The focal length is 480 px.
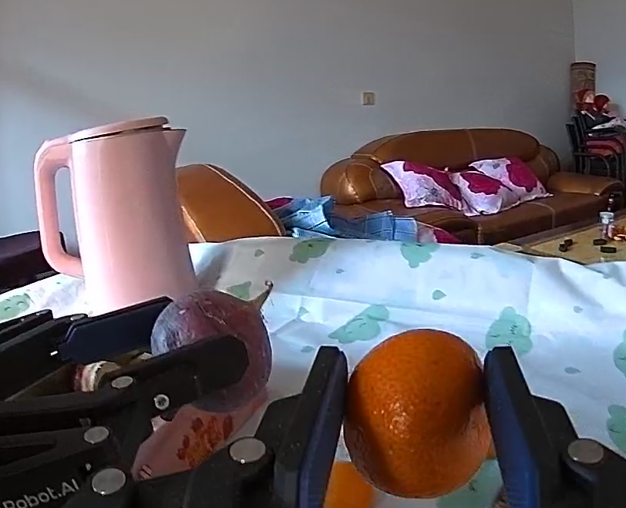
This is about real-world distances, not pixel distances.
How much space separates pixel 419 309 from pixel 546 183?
3.290 m

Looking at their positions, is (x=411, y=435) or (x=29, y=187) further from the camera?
(x=29, y=187)

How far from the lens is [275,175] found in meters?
2.855

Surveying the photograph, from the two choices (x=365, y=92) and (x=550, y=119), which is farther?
(x=550, y=119)

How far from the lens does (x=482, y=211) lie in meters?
2.603

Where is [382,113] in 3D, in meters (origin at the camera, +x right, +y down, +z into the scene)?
(0.458, -0.960, 3.118)

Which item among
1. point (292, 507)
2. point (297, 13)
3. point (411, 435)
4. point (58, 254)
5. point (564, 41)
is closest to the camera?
point (292, 507)

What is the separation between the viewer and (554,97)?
151.66 inches

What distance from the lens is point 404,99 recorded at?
3164 millimetres

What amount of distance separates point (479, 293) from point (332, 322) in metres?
0.153

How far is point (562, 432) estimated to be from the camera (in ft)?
0.253

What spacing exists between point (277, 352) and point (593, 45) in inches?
188.28

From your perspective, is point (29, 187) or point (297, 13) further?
point (297, 13)

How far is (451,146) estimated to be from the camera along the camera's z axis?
3.098 metres

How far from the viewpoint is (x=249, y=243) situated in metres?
0.623

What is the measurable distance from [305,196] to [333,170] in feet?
0.781

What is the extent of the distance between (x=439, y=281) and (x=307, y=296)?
14.7 centimetres

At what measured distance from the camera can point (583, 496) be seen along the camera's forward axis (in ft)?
0.204

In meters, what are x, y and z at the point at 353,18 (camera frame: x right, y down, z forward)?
(0.214, -1.567, 2.877)

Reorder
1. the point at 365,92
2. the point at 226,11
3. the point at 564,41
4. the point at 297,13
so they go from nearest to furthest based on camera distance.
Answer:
1. the point at 226,11
2. the point at 297,13
3. the point at 365,92
4. the point at 564,41

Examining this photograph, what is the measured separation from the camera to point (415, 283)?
48.4 centimetres

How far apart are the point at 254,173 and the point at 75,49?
1.308 m

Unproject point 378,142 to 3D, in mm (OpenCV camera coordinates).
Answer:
(425, -740, 3058)
